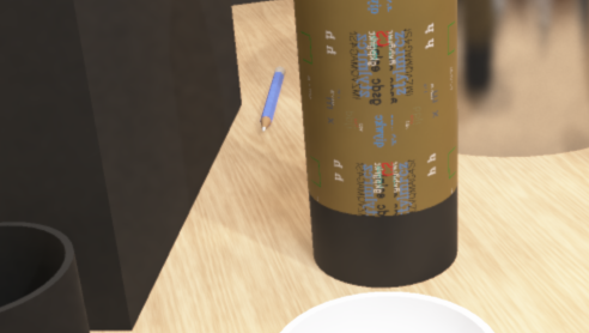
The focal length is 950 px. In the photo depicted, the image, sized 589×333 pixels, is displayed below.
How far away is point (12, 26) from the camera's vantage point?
38.9 centimetres

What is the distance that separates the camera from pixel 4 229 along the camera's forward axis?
38.3 centimetres

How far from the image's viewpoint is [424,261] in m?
0.462

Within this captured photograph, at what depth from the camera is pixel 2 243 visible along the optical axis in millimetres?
386

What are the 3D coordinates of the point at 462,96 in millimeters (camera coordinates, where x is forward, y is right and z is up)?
(585, 104, 43)

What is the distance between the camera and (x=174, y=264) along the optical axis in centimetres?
50.2

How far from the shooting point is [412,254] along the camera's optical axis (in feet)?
1.502

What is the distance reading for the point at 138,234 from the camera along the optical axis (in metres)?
0.459

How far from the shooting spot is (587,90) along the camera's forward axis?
578 mm

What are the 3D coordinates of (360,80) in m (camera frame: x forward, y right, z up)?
(0.421, 0.030, 0.038)

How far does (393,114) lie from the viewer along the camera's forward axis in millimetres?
426
